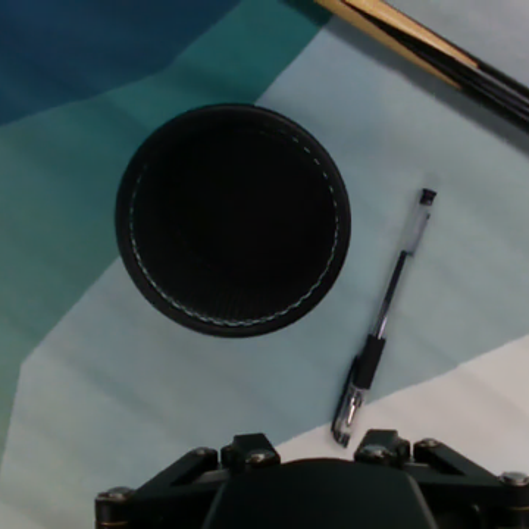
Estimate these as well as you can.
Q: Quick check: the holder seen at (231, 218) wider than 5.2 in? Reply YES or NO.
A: NO
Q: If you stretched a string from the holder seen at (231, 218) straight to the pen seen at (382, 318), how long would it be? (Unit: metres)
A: Roughly 0.099 m in a straight line.
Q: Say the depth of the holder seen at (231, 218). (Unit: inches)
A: Close to 13.7 in.
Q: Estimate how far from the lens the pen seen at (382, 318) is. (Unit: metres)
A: It's about 0.366 m away.
